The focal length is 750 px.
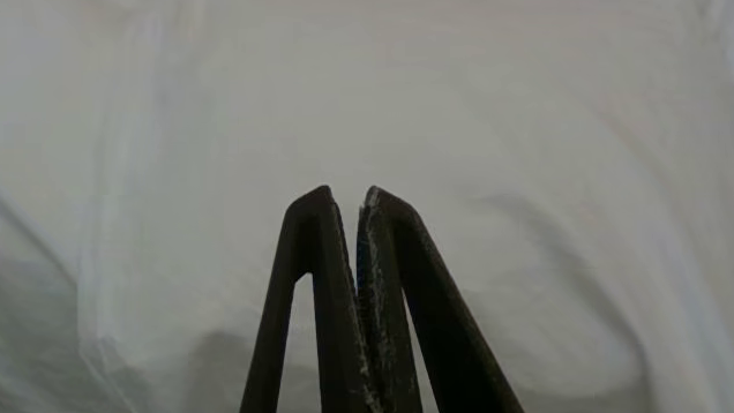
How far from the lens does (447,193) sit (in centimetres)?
39.4

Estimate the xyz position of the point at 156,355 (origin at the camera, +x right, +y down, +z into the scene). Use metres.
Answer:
(-0.112, 0.079, 0.387)

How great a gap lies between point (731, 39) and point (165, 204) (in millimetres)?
418

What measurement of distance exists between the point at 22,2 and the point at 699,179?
433 mm

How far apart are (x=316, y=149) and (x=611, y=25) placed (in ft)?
0.714

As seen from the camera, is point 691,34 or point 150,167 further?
point 691,34

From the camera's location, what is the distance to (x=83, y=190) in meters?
0.419

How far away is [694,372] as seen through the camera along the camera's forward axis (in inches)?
15.01

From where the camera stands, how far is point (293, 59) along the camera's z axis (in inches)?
17.20

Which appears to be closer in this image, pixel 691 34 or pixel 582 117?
pixel 582 117

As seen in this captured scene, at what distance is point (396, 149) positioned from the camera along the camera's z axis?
404 mm

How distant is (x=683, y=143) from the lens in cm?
44.8

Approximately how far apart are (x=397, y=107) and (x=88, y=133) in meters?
0.180

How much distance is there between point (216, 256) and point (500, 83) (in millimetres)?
188

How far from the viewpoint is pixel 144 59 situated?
45.6cm

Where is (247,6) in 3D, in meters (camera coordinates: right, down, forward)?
(-0.076, -0.126, 0.475)

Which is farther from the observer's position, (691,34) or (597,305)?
(691,34)

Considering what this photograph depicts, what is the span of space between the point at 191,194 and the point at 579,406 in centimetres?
23.3

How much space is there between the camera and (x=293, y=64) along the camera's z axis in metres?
0.434

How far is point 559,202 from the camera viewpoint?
39.5 centimetres

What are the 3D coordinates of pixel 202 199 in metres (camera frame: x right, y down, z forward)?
(-0.090, -0.004, 0.403)
